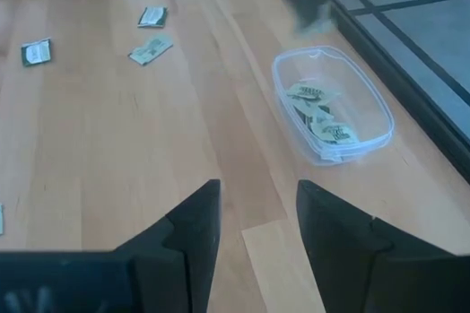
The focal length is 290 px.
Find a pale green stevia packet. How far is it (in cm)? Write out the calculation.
Location: (36, 51)
Edge pixels: (22, 56), (49, 49)
Size in pixels = √((49 - 22)² + (56 - 49)²) = 28 px
True size ≈ 3.7 cm
Distance = focal length × true size / size in pixels = 290 × 3.7 / 28 = 38.3 cm
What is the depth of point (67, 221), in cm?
26.2
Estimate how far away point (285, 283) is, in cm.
23.6
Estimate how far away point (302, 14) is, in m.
0.46
